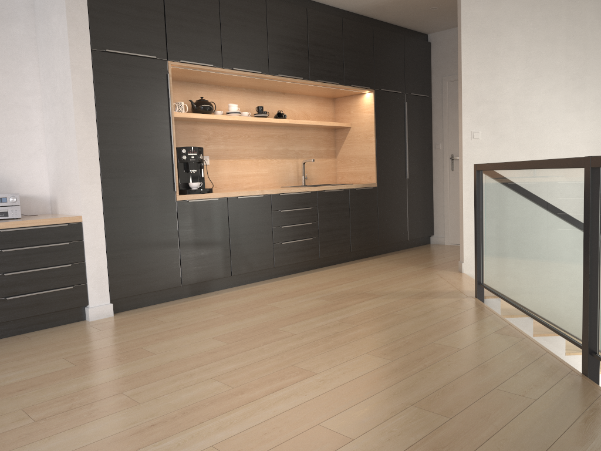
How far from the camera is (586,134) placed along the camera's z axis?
4736 millimetres

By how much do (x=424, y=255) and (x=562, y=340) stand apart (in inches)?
83.7

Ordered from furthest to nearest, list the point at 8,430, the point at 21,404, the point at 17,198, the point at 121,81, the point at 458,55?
the point at 458,55
the point at 121,81
the point at 17,198
the point at 21,404
the point at 8,430

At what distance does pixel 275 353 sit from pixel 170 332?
0.85 meters

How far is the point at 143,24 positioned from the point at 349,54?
2386 millimetres

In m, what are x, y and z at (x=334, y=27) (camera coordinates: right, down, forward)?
(0.35, -2.04, 5.36)

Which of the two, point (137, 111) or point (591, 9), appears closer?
point (137, 111)

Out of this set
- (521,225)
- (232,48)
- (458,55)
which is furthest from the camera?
(458,55)

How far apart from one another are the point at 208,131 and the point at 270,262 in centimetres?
140

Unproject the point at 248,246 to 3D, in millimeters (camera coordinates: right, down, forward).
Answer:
(-467, 193, 4684)

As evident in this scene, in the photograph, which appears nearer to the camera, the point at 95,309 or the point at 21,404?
the point at 21,404

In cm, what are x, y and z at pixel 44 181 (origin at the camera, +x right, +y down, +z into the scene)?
(-197, -34, 401)

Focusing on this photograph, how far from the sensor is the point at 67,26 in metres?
3.51

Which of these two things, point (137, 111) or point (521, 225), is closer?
point (521, 225)

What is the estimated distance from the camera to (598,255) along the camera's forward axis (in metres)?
2.32

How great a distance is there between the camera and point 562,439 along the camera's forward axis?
185 centimetres

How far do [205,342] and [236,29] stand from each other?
9.06 feet

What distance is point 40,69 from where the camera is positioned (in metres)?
3.93

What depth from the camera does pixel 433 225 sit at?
22.5ft

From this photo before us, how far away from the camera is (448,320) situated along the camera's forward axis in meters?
3.35

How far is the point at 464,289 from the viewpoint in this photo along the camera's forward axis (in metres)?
4.21

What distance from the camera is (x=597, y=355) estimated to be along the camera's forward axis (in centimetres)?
232

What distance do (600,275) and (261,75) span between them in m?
3.34
